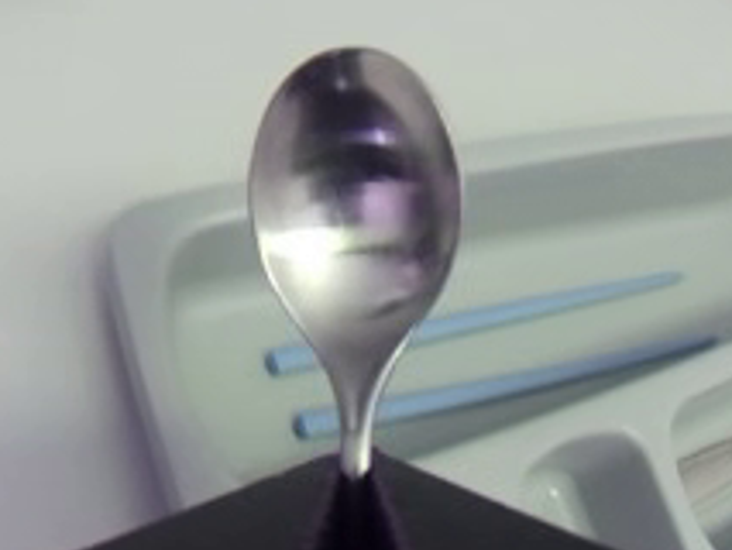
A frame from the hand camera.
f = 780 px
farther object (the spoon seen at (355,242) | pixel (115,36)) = pixel (115,36)
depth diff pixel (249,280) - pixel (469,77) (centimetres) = -9.5
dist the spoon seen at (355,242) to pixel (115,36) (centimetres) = 20.1
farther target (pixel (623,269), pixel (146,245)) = pixel (623,269)
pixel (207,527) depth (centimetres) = 7.1
